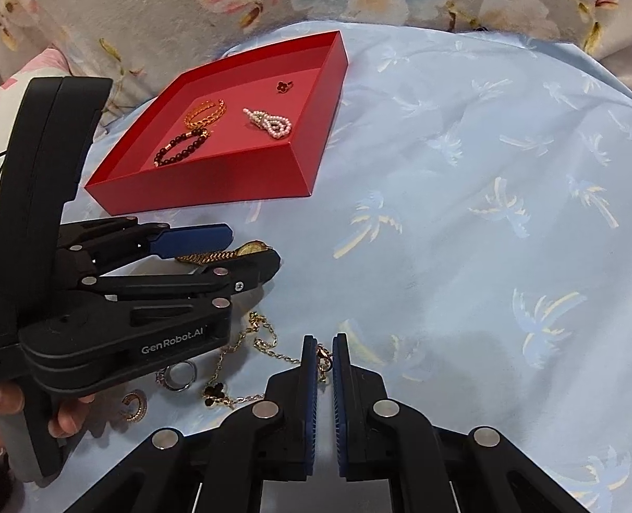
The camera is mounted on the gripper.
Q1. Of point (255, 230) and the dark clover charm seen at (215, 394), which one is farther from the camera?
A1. point (255, 230)

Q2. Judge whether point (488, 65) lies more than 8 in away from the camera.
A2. yep

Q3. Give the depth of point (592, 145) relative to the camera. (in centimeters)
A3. approx. 20.1 cm

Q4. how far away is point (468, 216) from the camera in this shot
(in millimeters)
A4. approx. 183 mm

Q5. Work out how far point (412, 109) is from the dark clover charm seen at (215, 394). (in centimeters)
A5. approx. 28.5 cm

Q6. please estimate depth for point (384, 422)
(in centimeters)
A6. approx. 6.9 cm

